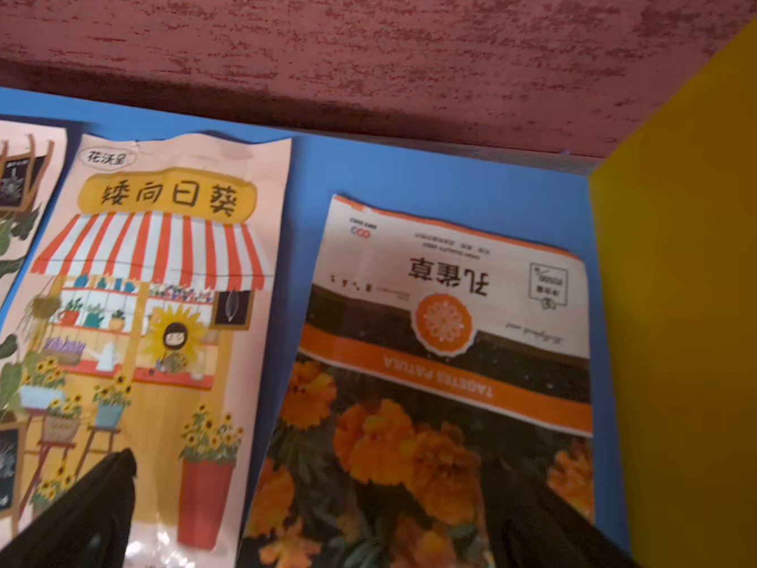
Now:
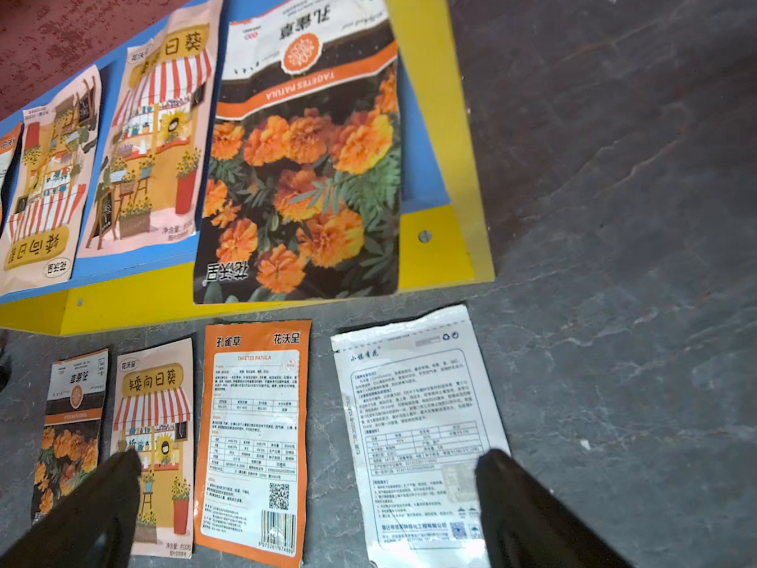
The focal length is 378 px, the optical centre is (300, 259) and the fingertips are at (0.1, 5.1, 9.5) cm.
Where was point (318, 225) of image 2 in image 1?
out of view
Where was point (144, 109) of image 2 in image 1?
[119, 284]
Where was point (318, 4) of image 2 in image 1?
[470, 261]
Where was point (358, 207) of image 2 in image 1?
out of view
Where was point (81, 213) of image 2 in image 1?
out of view
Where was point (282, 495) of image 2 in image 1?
out of view
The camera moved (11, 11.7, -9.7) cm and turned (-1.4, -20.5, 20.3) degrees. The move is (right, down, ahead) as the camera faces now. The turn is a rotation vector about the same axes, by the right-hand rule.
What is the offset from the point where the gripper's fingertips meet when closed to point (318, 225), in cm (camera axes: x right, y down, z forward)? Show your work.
Match in image 1: out of view, so can't triangulate
Depth ~ 17.0 cm
Right of the camera = (x - centre x) * depth / focal length = (318 - 300) * 17.0 / 378 = 0.8 cm
Down from the camera = (y - centre y) * depth / focal length = (225 - 259) * 17.0 / 378 = -1.5 cm
From the fingertips = (right, down, depth) - fingertips = (0.8, -1.5, 17.0) - (0.1, 5.1, 9.5) = (0.7, -6.6, 7.5) cm
Between the fingers? no
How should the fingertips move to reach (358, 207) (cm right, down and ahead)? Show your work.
Match in image 1: out of view, so can't triangulate
Depth ~ 16.5 cm
Right of the camera ~ 2.6 cm
Down from the camera ~ -2.1 cm
From the fingertips = (right, down, depth) - fingertips = (2.6, -2.1, 16.5) - (0.1, 5.1, 9.5) = (2.5, -7.2, 7.0) cm
Between the fingers? no
